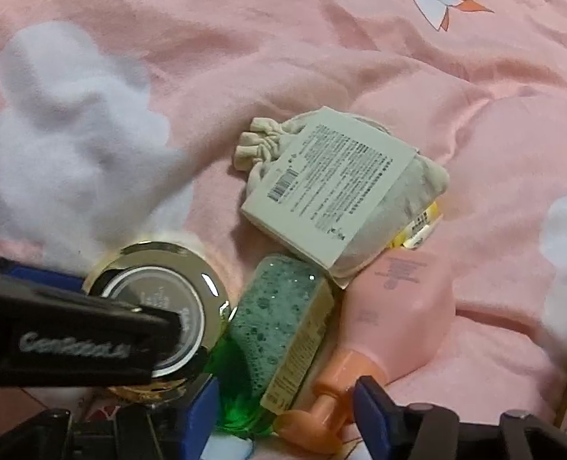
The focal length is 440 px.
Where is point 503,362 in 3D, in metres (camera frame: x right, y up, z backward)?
(0.109, -0.063, -0.193)

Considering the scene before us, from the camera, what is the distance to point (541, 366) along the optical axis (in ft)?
0.663

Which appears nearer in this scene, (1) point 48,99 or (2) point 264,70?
(1) point 48,99

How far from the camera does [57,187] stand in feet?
0.605

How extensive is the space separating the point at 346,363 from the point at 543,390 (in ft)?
0.394

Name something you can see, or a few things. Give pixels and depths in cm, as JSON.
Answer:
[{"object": "pink plastic pump bottle", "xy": [390, 320], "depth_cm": 17.9}]

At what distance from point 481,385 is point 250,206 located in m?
0.136

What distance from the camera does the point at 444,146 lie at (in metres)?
0.276

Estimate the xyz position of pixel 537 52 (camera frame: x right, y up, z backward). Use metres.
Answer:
(0.262, 0.193, -0.385)

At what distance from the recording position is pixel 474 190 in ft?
0.826

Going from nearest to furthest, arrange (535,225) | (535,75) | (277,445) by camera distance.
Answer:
(277,445) < (535,225) < (535,75)

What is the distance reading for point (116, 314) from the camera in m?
0.110

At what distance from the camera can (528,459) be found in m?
0.062

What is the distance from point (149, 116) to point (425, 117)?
175 mm

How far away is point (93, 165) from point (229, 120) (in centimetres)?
7.2

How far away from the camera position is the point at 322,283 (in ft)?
0.610

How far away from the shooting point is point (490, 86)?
0.319 m

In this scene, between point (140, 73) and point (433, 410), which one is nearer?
point (433, 410)
